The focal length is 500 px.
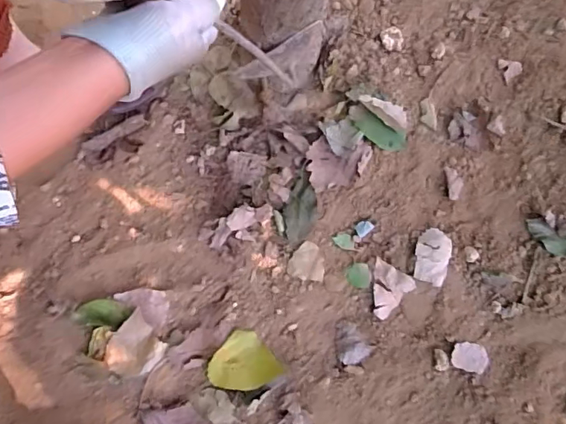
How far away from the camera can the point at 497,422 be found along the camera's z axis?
1.922 ft

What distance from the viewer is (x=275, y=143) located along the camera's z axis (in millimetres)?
641

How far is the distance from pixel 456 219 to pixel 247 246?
0.906ft

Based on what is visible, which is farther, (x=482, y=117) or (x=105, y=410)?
(x=482, y=117)

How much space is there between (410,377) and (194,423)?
10.20 inches

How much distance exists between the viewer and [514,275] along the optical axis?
0.629 meters

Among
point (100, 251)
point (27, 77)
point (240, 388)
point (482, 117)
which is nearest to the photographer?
point (27, 77)

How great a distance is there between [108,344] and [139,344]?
36mm

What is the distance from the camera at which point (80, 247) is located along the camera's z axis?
60.8 centimetres

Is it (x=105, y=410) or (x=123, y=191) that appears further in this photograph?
(x=123, y=191)

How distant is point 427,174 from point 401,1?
256 mm

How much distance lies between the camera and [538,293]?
2.057ft

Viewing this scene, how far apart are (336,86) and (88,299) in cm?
40.9

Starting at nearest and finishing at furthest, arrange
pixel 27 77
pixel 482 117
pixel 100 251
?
1. pixel 27 77
2. pixel 100 251
3. pixel 482 117

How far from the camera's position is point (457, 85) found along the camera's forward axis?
27.13 inches

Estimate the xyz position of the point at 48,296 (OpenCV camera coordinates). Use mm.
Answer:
(-273, 98, 581)

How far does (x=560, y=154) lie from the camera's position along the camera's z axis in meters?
0.673

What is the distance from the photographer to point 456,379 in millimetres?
605

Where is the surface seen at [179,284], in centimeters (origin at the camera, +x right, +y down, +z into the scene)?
(-12.5, 8.7, 60.0)

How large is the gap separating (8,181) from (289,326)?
0.381 m

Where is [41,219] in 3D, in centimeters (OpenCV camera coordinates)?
(-29.6, 1.0, 61.2)

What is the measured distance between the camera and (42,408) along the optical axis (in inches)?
21.64
